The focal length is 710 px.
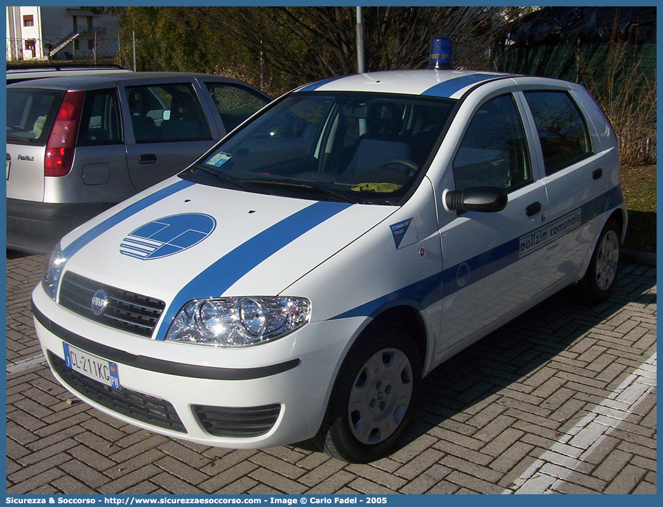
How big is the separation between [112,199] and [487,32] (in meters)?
6.76

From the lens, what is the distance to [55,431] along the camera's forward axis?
382 cm

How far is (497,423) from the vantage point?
390 cm

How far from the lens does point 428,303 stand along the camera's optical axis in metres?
3.61

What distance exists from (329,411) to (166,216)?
1.36 meters

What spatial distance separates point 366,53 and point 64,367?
24.6 ft

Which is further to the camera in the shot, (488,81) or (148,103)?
(148,103)

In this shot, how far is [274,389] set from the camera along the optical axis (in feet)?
9.80

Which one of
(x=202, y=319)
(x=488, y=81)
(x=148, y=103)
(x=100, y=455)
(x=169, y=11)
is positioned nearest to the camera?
(x=202, y=319)

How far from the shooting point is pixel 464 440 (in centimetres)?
373

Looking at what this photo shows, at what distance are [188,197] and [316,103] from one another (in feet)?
3.78

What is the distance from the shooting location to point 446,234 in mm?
3705

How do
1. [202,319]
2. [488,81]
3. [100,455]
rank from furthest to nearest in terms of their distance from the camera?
[488,81] → [100,455] → [202,319]

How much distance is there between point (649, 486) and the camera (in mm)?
3363

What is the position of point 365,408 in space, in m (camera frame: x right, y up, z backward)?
(0.16, -0.74, -3.40)

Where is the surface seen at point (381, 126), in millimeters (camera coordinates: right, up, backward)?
(291, 739, -4172)

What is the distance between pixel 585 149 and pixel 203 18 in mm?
6658

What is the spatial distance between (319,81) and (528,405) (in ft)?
8.19

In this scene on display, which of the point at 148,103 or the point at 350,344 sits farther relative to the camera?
the point at 148,103

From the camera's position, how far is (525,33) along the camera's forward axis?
1345cm

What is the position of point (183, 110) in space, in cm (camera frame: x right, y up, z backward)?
(-143, 138, -692)

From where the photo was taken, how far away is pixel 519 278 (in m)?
4.37

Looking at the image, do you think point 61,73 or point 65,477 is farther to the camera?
point 61,73
